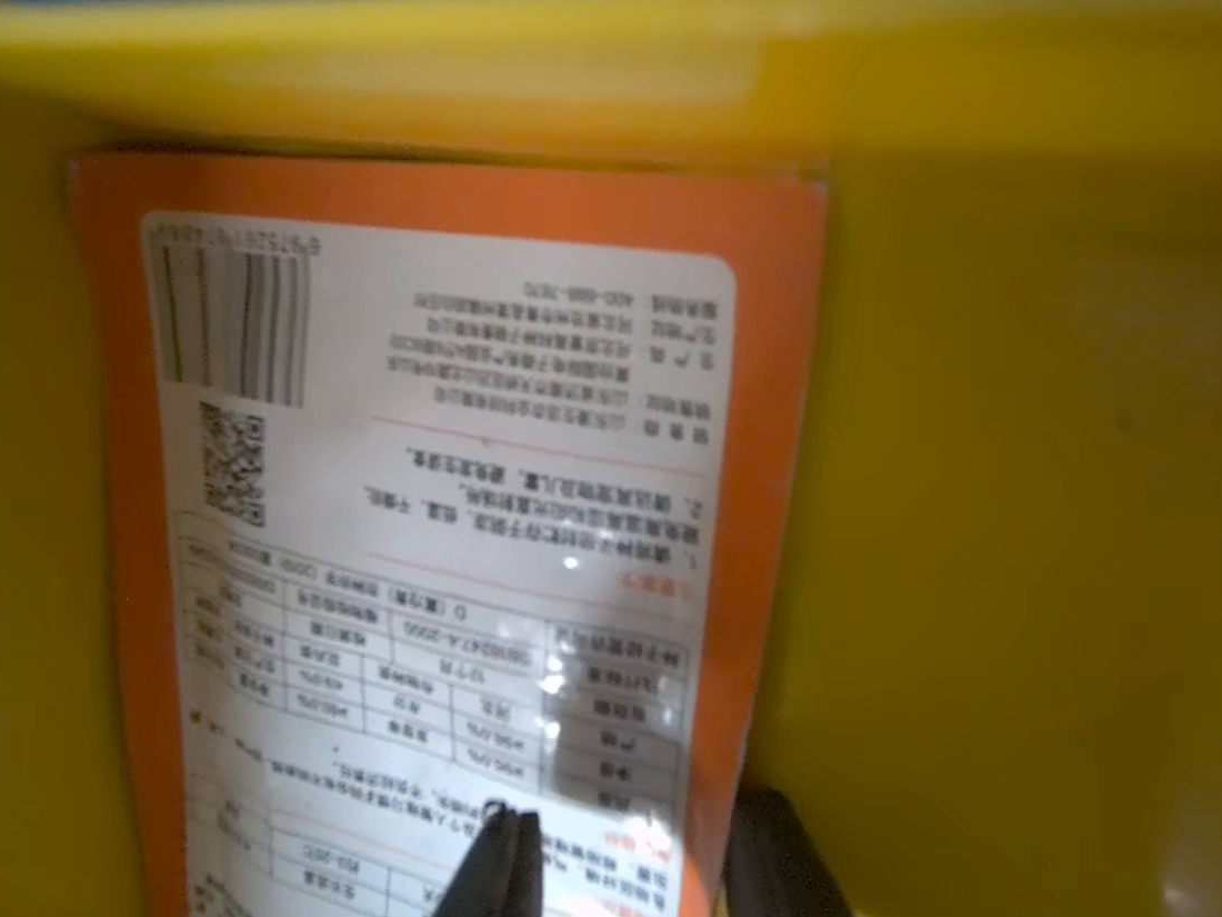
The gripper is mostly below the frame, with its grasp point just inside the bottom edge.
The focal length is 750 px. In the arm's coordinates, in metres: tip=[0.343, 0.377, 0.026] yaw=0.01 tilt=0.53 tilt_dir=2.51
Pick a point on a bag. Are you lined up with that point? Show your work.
Bag: at (427, 497)
Going straight down, the gripper lands at: (664, 856)
Error right in the image ≈ -0.033 m
Error up in the image ≈ 0.043 m
Image right, in the arm's axes = (cos(yaw), sin(yaw)) = (cos(0.01), sin(0.01)) = (1.000, 0.010)
Image up, in the arm's axes = (-sin(yaw), cos(yaw)) = (-0.010, 1.000)
Move = error right × image right + error up × image up = -0.033 × (1.000, 0.010) + 0.043 × (-0.010, 1.000) = (-0.033, 0.043) m
Target = tip + move = (0.343, 0.377) + (-0.033, 0.043) = (0.310, 0.420) m
Distance to move = √((-0.033)² + 0.043²) = 0.054 m
Lined up (within 0.02 m)? 0.054 ≥ 0.02, so no
